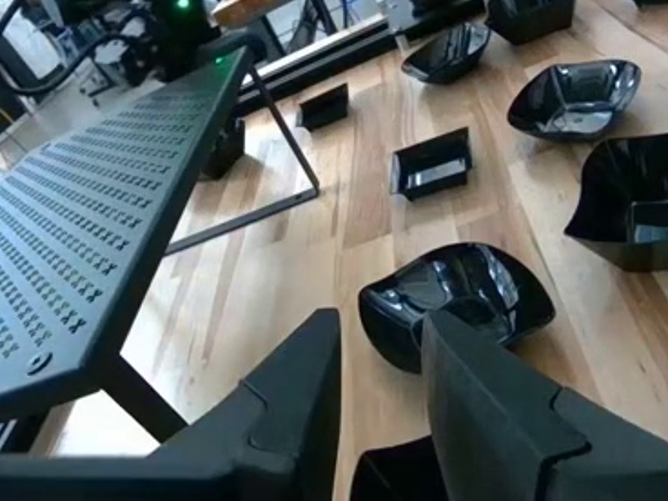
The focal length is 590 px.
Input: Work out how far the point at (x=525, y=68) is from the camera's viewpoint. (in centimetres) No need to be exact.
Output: About 52 centimetres
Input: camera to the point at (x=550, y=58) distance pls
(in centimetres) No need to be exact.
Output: About 52 centimetres
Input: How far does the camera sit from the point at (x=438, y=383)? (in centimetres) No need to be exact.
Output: About 9 centimetres
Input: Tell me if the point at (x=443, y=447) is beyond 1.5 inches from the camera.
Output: Yep
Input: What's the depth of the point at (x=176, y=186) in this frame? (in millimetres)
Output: About 276 millimetres
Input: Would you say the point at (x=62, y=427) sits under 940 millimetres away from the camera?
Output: Yep
